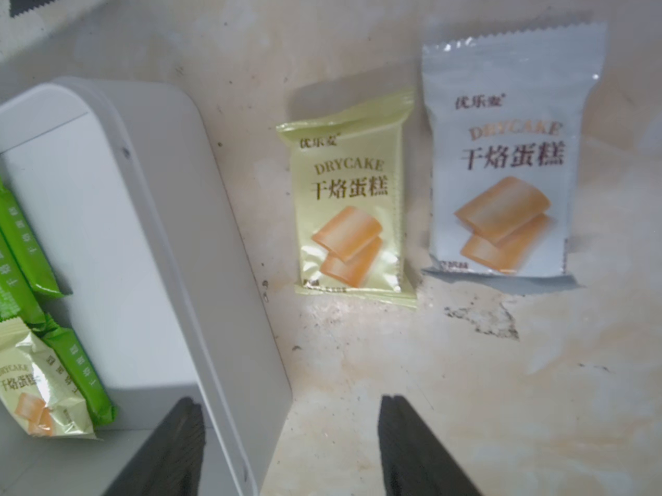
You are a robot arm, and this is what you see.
[request] Relative move from jaws to the white storage box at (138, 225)?
[reply] left 0.054 meters; up 0.026 meters; forward 0.041 meters
[request] How far am I from the pale yellow packet at (27, 376), measured at the fingertips?
[reply] 0.191 meters
[request] fingers to the white packet at (510, 84) how far
[reply] 0.115 meters
